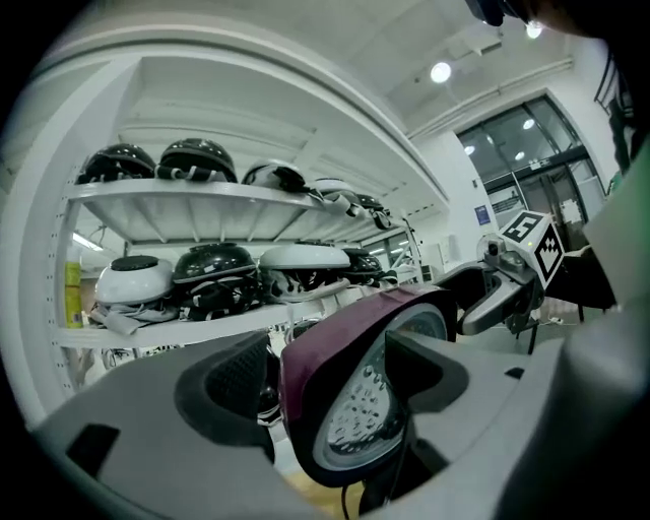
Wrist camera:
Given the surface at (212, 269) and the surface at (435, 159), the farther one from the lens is the surface at (435, 159).
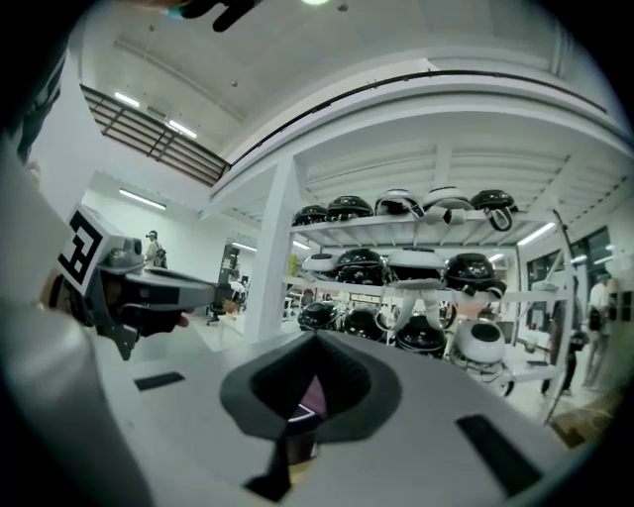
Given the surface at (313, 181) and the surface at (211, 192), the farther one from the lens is the surface at (211, 192).
